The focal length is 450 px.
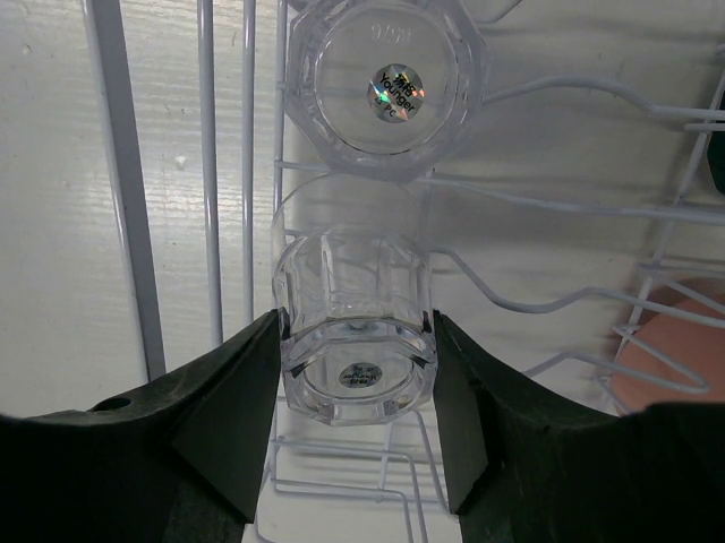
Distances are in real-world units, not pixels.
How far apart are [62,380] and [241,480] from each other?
8.07 inches

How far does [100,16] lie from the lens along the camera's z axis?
0.571 feet

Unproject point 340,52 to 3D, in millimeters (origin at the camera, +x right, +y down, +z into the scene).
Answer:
(-7, -50, 101)

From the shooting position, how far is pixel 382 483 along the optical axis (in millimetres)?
286

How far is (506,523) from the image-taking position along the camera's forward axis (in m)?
0.070

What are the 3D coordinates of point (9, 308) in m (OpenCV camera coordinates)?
(-0.188, 0.020, 0.229)

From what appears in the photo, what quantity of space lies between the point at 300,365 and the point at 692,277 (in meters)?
0.210

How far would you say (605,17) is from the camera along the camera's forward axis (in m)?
0.177

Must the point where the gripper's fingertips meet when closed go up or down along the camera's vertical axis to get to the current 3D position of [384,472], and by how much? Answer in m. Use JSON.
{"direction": "down", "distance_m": 0.111}

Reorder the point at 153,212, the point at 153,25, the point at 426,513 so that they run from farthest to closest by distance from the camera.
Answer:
the point at 426,513
the point at 153,212
the point at 153,25

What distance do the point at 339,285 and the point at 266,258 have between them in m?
0.099

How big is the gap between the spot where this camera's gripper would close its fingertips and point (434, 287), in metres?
0.088

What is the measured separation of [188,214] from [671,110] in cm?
22.2

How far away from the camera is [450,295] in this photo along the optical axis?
230mm

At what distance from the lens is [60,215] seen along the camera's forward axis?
0.683 feet

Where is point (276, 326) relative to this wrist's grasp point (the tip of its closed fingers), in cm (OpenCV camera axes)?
(-2.4, -0.1, -1.1)

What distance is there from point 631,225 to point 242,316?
200 mm

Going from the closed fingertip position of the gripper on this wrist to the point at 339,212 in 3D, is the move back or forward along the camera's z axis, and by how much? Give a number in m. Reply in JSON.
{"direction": "forward", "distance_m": 0.060}

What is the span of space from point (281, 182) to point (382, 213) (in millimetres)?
48

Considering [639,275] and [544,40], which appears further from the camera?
[639,275]

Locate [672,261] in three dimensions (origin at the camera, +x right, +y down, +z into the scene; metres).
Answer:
(0.152, -0.004, 0.223)

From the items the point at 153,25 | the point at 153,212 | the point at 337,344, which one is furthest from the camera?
the point at 153,212

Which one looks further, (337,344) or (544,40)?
(544,40)

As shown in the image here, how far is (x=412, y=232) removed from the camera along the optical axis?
214 millimetres

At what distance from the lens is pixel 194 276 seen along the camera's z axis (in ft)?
0.731

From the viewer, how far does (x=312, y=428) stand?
267 millimetres
